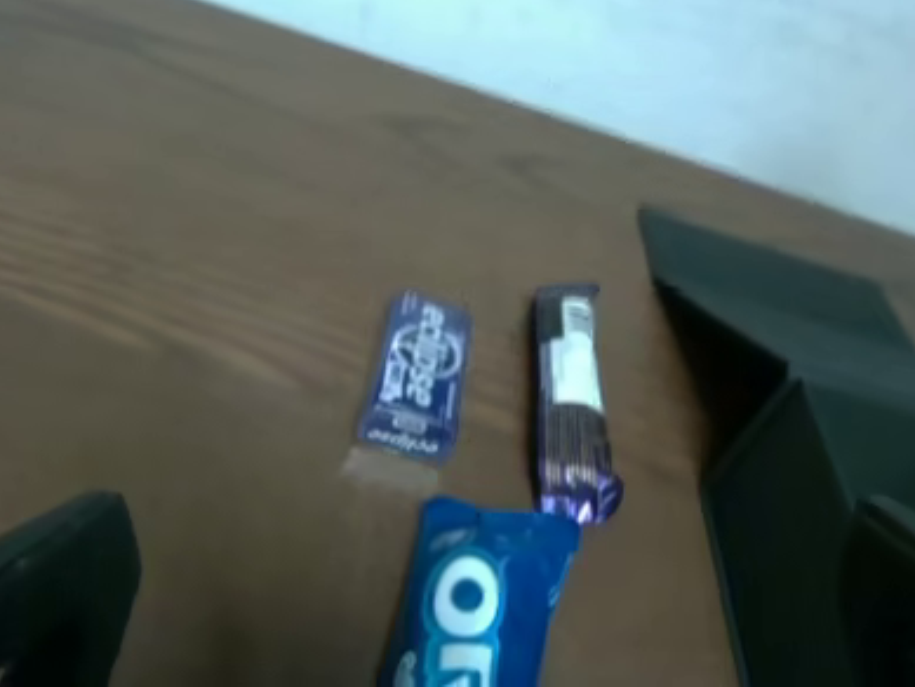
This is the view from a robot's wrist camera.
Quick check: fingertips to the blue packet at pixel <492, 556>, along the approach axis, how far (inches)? Approximately 4.4in
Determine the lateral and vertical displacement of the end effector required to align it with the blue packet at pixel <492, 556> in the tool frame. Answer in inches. Right 0.2in and down 4.8in
